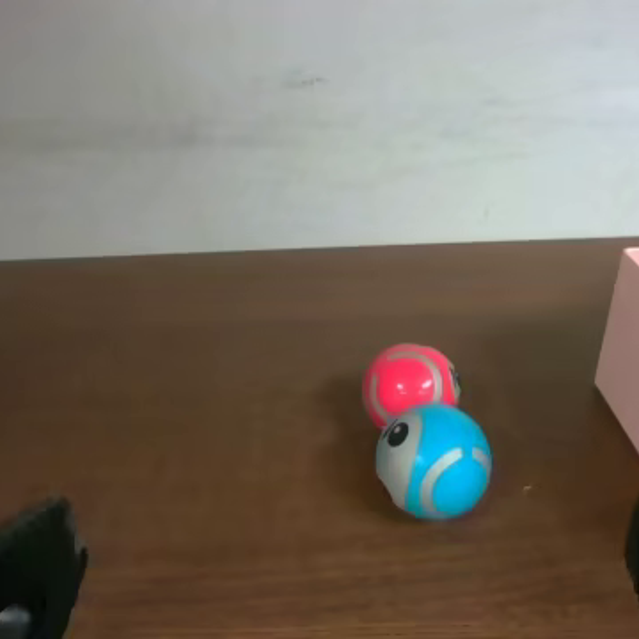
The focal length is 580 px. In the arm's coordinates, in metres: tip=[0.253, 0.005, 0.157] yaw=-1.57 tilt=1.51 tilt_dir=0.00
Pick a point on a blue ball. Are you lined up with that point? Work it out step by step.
Blue ball: pixel (432, 455)
Spot straight below the gripper: below the picture
Offset right in the picture ~ 0.032 m
Offset up in the picture ~ 0.141 m
Picture right, in the arm's axes = (cos(yaw), sin(yaw)) = (cos(-1.57), sin(-1.57)) = (0.001, -1.000)
Picture up, in the arm's axes = (-sin(yaw), cos(yaw)) = (1.000, 0.001)
Move = offset right * picture right + offset up * picture up = 0.032 * (0.001, -1.000) + 0.141 * (1.000, 0.001) = (0.141, -0.032) m
New position = tip + move = (0.253, 0.005) + (0.141, -0.032) = (0.394, -0.027) m
Length of the move = sqrt(0.141**2 + (-0.032)**2) = 0.145 m
Lined up (within 0.02 m)? 0.145 >= 0.02, so no
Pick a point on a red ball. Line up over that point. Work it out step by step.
Red ball: pixel (412, 375)
Spot straight below the gripper: below the picture
Offset right in the picture ~ 0.027 m
Offset up in the picture ~ 0.205 m
Picture right, in the arm's axes = (cos(yaw), sin(yaw)) = (cos(-1.57), sin(-1.57)) = (0.001, -1.000)
Picture up, in the arm's axes = (-sin(yaw), cos(yaw)) = (1.000, 0.001)
Move = offset right * picture right + offset up * picture up = 0.027 * (0.001, -1.000) + 0.205 * (1.000, 0.001) = (0.205, -0.027) m
New position = tip + move = (0.253, 0.005) + (0.205, -0.027) = (0.458, -0.022) m
Length of the move = sqrt(0.205**2 + (-0.027)**2) = 0.207 m
Lined up before the move (within 0.02 m)? 0.207 >= 0.02, so no
